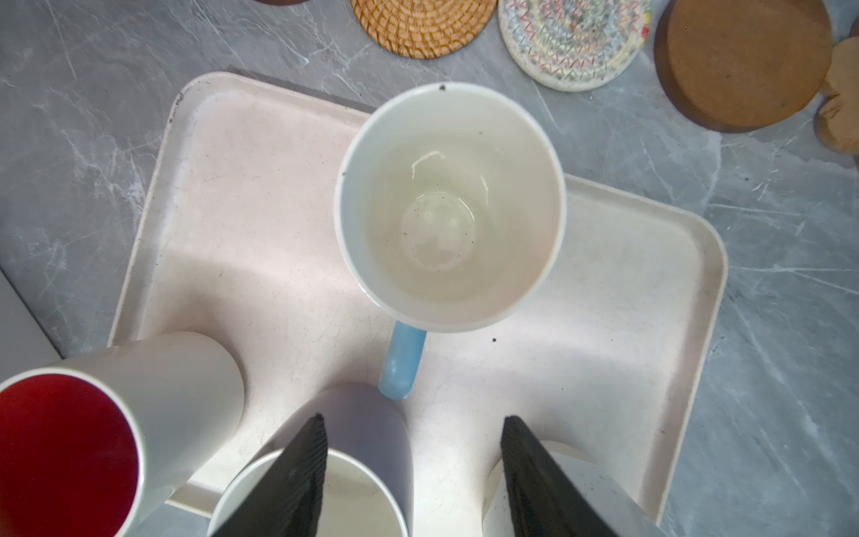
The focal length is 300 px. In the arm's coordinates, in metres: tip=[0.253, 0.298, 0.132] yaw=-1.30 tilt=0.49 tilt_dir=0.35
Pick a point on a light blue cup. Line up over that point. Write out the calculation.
Light blue cup: pixel (450, 205)
Going straight down, the gripper lands at: (418, 396)
Error right in the image ≈ 0.019 m
Error up in the image ≈ 0.087 m
Image right, in the arm's axes = (cos(yaw), sin(yaw)) = (cos(-1.30), sin(-1.30)) = (0.267, -0.964)
Image up, in the arm's axes = (-sin(yaw), cos(yaw)) = (0.964, 0.267)
Move = error right * image right + error up * image up = 0.019 * (0.267, -0.964) + 0.087 * (0.964, 0.267) = (0.089, 0.005) m
Target = tip + move = (0.253, 0.298) + (0.089, 0.005) = (0.342, 0.303) m
Length of the move = sqrt(0.089^2 + 0.005^2) = 0.089 m
Lined up before moving (within 0.02 m)? 0.089 >= 0.02, so no
